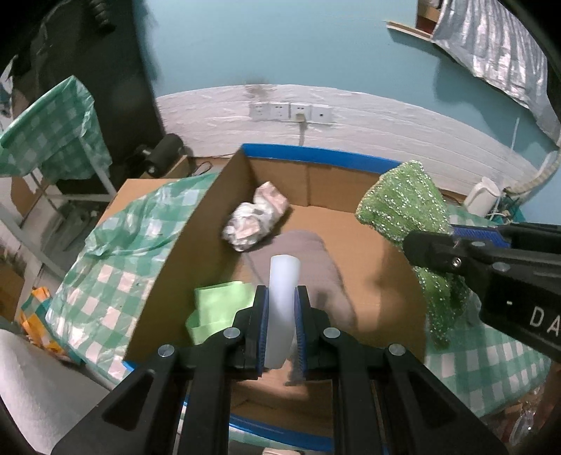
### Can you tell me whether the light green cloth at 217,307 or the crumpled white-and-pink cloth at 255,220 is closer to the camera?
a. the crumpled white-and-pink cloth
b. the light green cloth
b.

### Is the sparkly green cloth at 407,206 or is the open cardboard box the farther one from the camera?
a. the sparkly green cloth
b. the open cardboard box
b.

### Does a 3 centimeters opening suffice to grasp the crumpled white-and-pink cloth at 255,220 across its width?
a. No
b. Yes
a.

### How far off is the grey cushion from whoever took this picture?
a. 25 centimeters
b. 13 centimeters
a.

